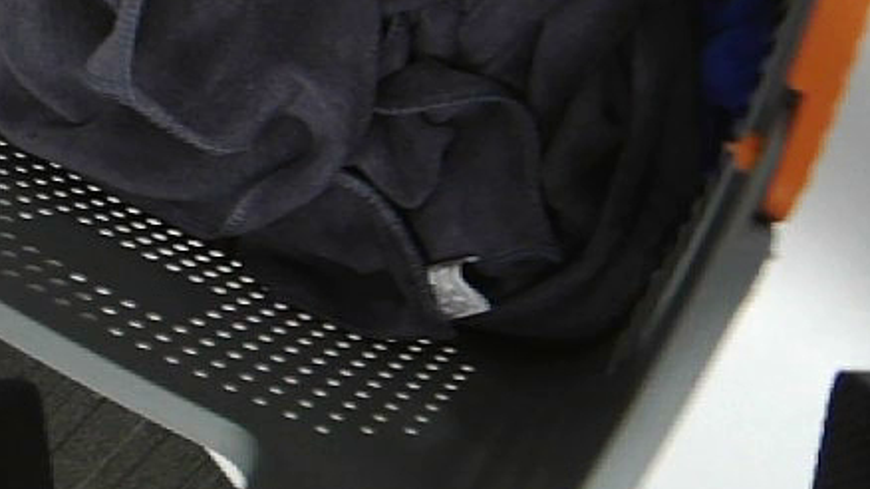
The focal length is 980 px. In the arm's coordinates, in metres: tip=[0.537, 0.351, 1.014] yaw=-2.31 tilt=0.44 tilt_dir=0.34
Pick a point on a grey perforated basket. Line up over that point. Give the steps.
Grey perforated basket: at (434, 486)
Going straight down, the gripper lands at: (675, 190)
Error right in the picture ≈ -0.048 m
Error up in the picture ≈ -0.072 m
Picture right, in the arm's axes = (cos(yaw), sin(yaw)) = (cos(-2.31), sin(-2.31)) = (-0.674, -0.739)
Picture up, in the arm's axes = (-sin(yaw), cos(yaw)) = (0.739, -0.674)
Move = error right · picture right + error up · picture up = -0.048 · (-0.674, -0.739) + (-0.072) · (0.739, -0.674) = (-0.021, 0.084) m
New position = tip + move = (0.537, 0.351) + (-0.021, 0.084) = (0.516, 0.435) m
Distance to move = √((-0.021)² + 0.084²) = 0.087 m
Lined up already (within 0.02 m)? 0.087 ≥ 0.02, so no
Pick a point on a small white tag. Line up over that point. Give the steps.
Small white tag: at (457, 297)
Going straight down, the gripper lands at: (675, 190)
Error right in the picture ≈ -0.073 m
Error up in the picture ≈ -0.043 m
Picture right, in the arm's axes = (cos(yaw), sin(yaw)) = (cos(-2.31), sin(-2.31)) = (-0.674, -0.739)
Picture up, in the arm's axes = (-sin(yaw), cos(yaw)) = (0.739, -0.674)
Move = error right · picture right + error up · picture up = -0.073 · (-0.674, -0.739) + (-0.043) · (0.739, -0.674) = (0.017, 0.083) m
New position = tip + move = (0.537, 0.351) + (0.017, 0.083) = (0.554, 0.434) m
Distance to move = √(0.017² + 0.083²) = 0.085 m
Lined up already (within 0.02 m)? 0.085 ≥ 0.02, so no
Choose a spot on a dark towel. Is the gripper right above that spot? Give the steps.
Dark towel: at (346, 8)
Going straight down, the gripper lands at: (675, 190)
Error right in the picture ≈ -0.102 m
Error up in the picture ≈ 0.057 m
Picture right, in the arm's axes = (cos(yaw), sin(yaw)) = (cos(-2.31), sin(-2.31)) = (-0.674, -0.739)
Picture up, in the arm's axes = (-sin(yaw), cos(yaw)) = (0.739, -0.674)
Move = error right · picture right + error up · picture up = -0.102 · (-0.674, -0.739) + 0.057 · (0.739, -0.674) = (0.111, 0.037) m
New position = tip + move = (0.537, 0.351) + (0.111, 0.037) = (0.648, 0.388) m
Distance to move = √(0.111² + 0.037²) = 0.117 m
Lined up (within 0.02 m)? 0.117 ≥ 0.02, so no
